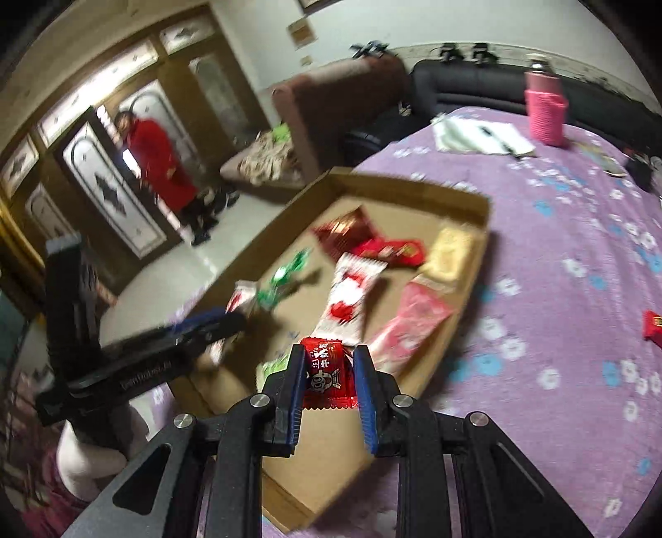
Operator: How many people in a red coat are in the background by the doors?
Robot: Just one
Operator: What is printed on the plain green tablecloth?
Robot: The tablecloth is purple rather than plain green, and it has white and blue flowers on it.
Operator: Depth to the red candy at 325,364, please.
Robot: approximately 4.5 in
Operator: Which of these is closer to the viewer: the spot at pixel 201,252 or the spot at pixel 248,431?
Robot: the spot at pixel 248,431
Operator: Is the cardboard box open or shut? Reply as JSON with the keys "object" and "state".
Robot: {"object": "cardboard box", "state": "open"}
